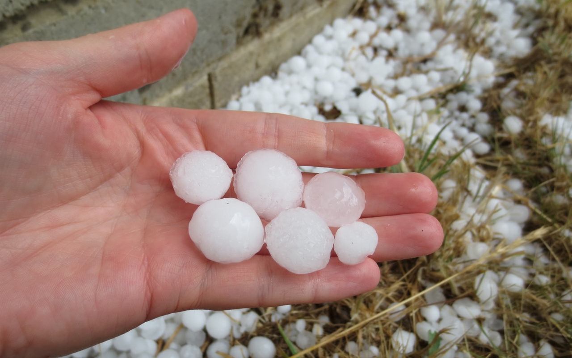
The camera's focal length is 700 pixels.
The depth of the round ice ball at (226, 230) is 0.230 m.
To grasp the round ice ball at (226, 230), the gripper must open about 0.025 m.
